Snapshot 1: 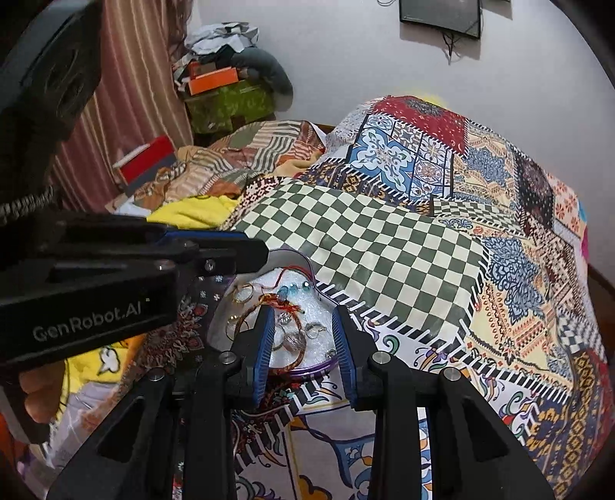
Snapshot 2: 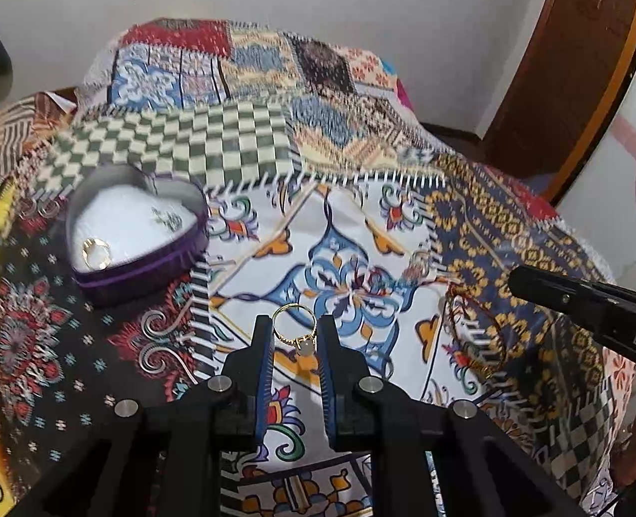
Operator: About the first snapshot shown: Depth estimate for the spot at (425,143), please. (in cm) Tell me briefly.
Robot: Depth: 42.1cm.
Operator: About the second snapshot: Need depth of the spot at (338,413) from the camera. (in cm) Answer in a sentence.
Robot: I'd say 7.3cm.
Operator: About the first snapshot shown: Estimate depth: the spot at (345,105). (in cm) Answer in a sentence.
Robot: I'd estimate 120.8cm.
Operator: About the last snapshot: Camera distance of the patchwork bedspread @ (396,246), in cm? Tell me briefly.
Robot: Around 25.1cm.
